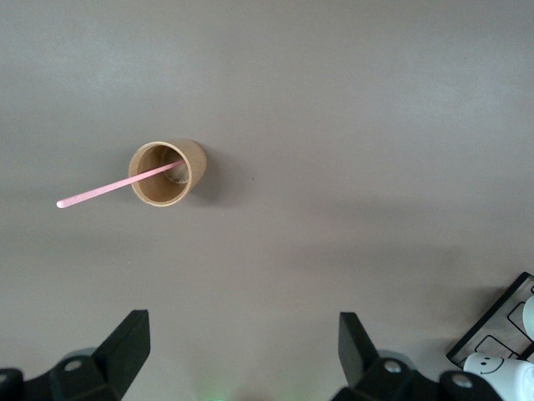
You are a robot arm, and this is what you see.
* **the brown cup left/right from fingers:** 0.14 metres to the left.
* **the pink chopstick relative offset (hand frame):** 0.18 metres to the left / 0.04 metres up / 0.16 metres forward.
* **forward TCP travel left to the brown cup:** 0.31 metres.
